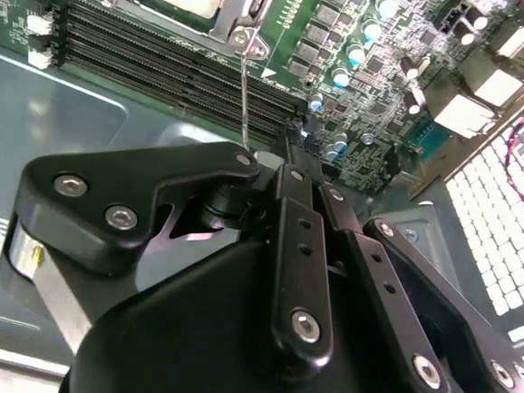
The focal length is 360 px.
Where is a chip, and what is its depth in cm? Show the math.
Position in the image: (316, 34)
Edges: (306, 29), (326, 39)
Span in the image = √((326 - 306)² + (39 - 29)²) = 22 px
Real span ≈ 1.1 cm
Distance from the camera = focal length × real span / span in the image = 360 × 1.1 / 22 = 18.0 cm
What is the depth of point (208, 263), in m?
0.076
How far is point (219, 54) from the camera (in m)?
0.195
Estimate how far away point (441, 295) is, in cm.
9.5
